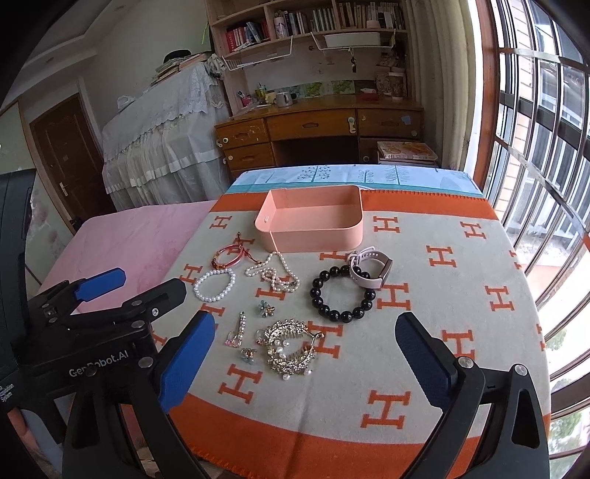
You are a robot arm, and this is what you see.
- How much extra distance from the camera does the surface at column 221, row 119 have compared with the surface at column 412, row 377? [millimetres] Tell me briefly.
- 1092 millimeters behind.
- What's the straight distance from the surface at column 471, row 252 over to the surface at column 360, row 168? [millimetres] Tell me briefly.
- Best guess: 363 millimeters.
- Of the surface at column 343, row 393 and the surface at column 471, row 252, which has the smaller depth? Tell me briefly.
- The surface at column 343, row 393, it seems.
- If I'm looking through this camera, how far away is the surface at column 244, row 352? [millimetres] Tell me briefly.
- Estimated at 258 millimeters.
- Give the depth of the surface at column 360, row 168 relative to the camera. [millimetres] Tell me briefly.
- Close to 558 millimeters.
